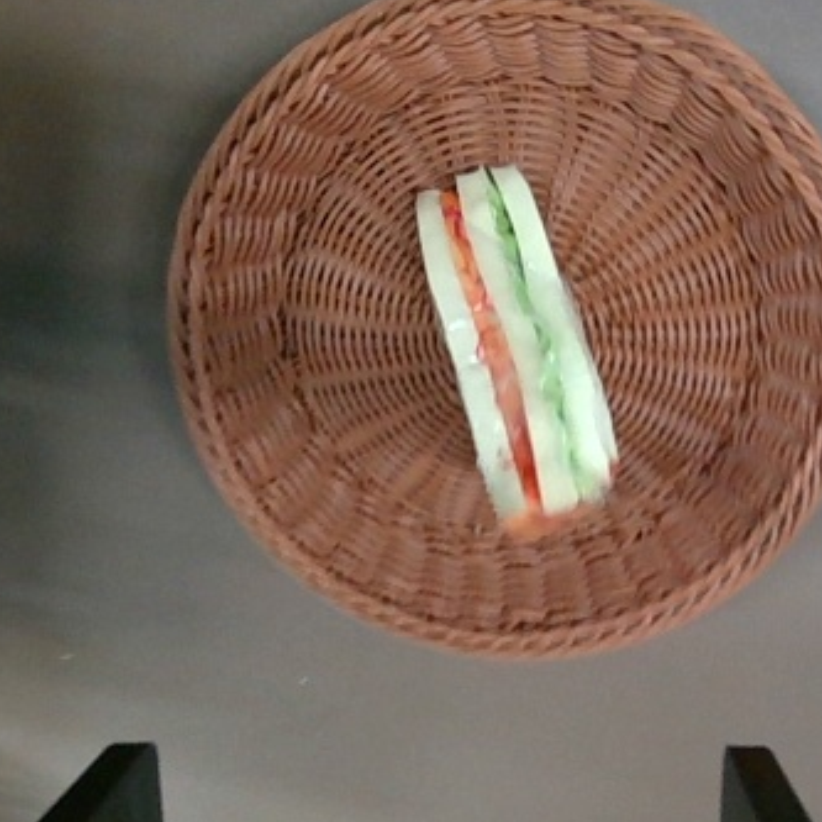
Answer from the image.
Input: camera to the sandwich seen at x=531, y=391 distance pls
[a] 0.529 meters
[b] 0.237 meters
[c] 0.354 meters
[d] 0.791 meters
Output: c
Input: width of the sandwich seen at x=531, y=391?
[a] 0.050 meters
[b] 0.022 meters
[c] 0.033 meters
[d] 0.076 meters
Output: a
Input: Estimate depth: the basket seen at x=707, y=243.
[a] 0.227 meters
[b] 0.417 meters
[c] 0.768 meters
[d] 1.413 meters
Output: b
